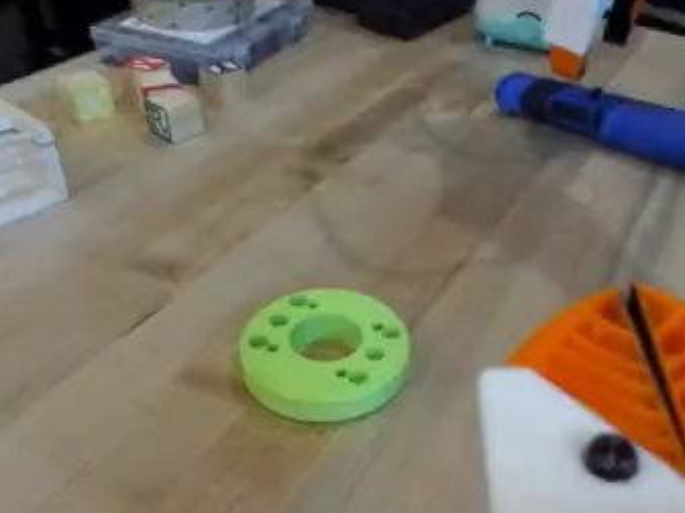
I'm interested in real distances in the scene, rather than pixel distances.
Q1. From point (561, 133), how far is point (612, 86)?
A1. ~14.0 centimeters.

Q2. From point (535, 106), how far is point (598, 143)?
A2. ~6.4 centimeters.

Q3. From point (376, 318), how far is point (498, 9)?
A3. ~50.7 centimeters.

